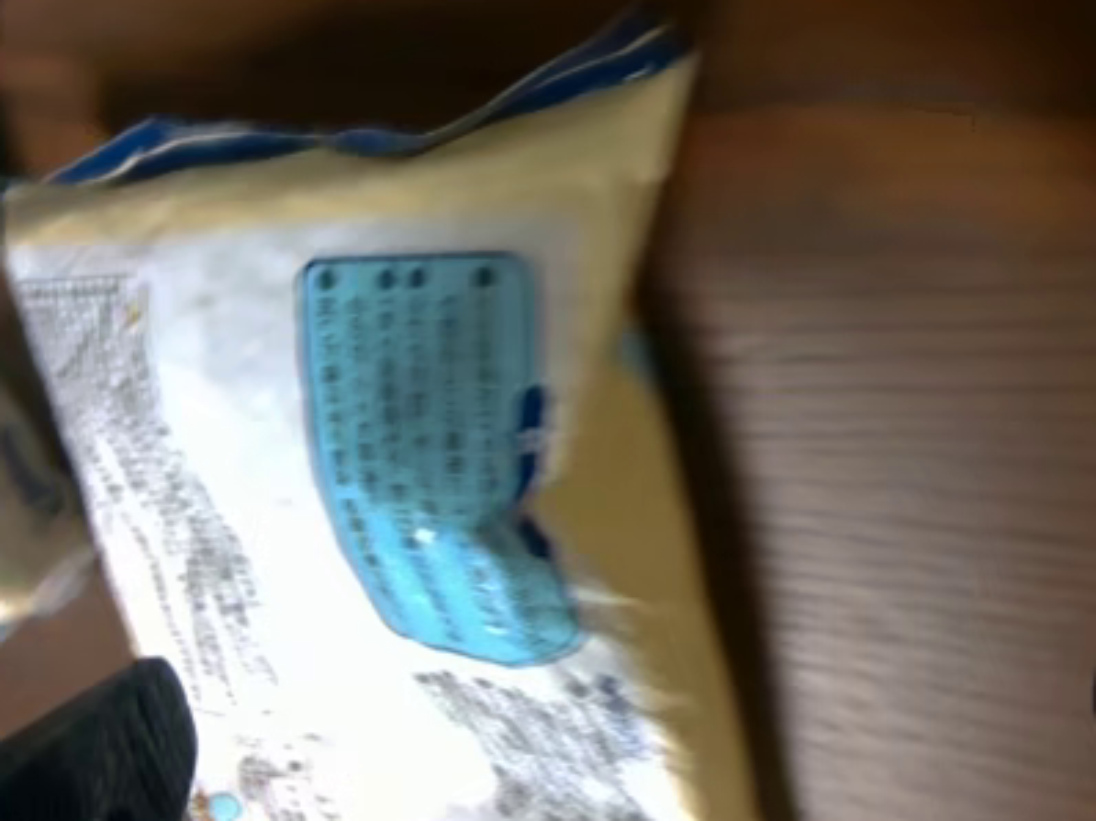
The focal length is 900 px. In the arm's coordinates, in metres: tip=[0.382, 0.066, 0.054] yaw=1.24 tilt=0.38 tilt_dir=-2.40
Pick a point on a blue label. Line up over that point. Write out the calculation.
Blue label: pixel (430, 444)
Where the gripper would land: (742, 497)
Gap right in the image ≈ -0.033 m
Gap up in the image ≈ 0.019 m
Image right, in the arm's axes = (cos(yaw), sin(yaw)) = (cos(1.24), sin(1.24)) = (0.325, 0.946)
Image up, in the arm's axes = (-sin(yaw), cos(yaw)) = (-0.946, 0.325)
Move = gap right * image right + gap up * image up = -0.033 * (0.325, 0.946) + 0.019 * (-0.946, 0.325) = (-0.029, -0.025) m
New position = tip + move = (0.382, 0.066) + (-0.029, -0.025) = (0.353, 0.041) m
Length of the move = sqrt((-0.029)^2 + (-0.025)^2) = 0.038 m
Lined up before moving (within 0.02 m)? 0.038 >= 0.02, so no
